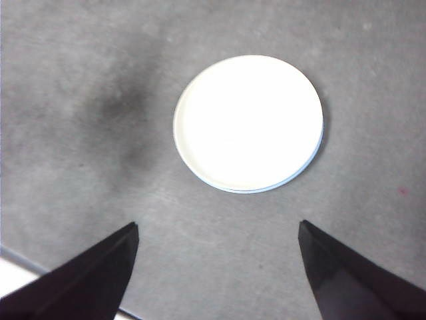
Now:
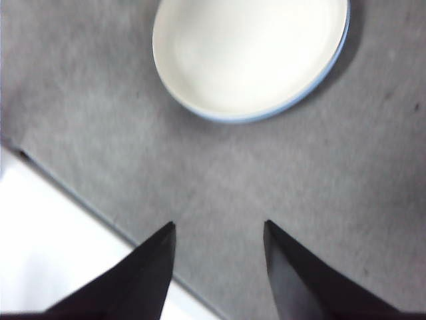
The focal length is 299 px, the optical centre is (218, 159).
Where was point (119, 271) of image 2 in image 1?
on the gripper
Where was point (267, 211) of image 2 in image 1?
[192, 239]
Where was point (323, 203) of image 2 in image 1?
[230, 226]
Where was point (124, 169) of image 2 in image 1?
[70, 227]
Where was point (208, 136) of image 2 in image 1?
[142, 190]
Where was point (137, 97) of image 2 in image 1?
[81, 167]
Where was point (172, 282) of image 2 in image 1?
[119, 315]
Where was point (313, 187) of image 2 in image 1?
[222, 216]
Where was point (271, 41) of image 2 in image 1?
[184, 120]
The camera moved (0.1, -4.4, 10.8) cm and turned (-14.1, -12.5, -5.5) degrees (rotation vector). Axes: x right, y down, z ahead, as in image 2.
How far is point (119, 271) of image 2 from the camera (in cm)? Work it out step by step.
Same point in image 1: it moves with the camera, so can't triangulate
Depth by eye ≈ 8.3 cm
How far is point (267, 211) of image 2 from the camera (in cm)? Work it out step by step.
Same point in image 1: (192, 239)
Lens distortion: small
Without the rotation = (192, 239) rotated by (14.1, 12.5, 5.5) degrees = (254, 164)
Shift in y = 164 − 211 = -47 px
Pixels from centre = 164 − 159 = 5 px
Depth = (focal length × move down − pixels from centre × move ahead) / shift = (299 × (-4.4) − 5 × 10.8) / (-47) = (-1315.6 − 54) / (-47) = -1369.6 / (-47) = 29.1 cm
